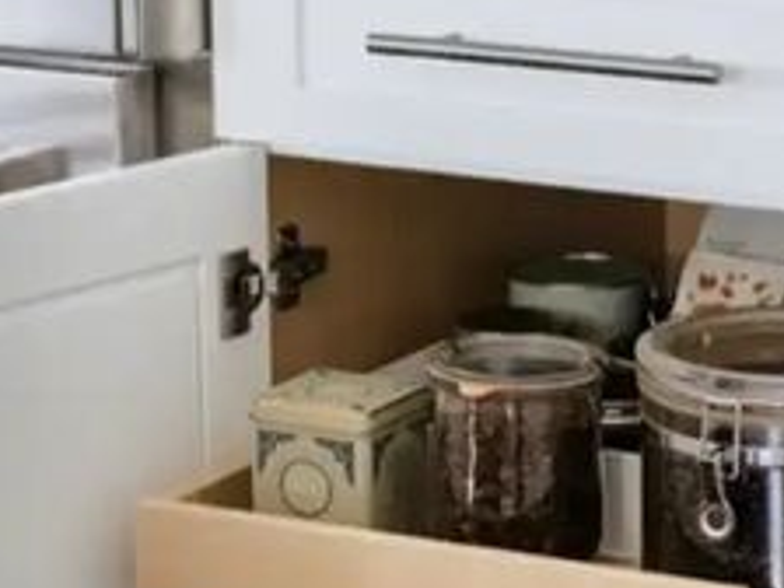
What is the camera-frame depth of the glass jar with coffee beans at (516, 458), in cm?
221.1
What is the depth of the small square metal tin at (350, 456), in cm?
224.2
